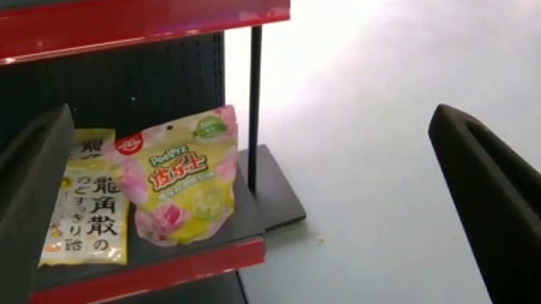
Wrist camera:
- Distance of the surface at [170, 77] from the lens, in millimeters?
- Looks like 825 millimeters.
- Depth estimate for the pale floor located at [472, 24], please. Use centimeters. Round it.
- About 241 centimeters from the camera.
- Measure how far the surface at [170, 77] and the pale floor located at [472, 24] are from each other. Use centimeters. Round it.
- Roughly 202 centimeters in a straight line.
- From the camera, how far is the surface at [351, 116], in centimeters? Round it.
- Somewhere near 187 centimeters.
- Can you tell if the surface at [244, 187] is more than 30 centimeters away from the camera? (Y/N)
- Y
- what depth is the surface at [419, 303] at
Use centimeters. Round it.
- I'd estimate 137 centimeters.
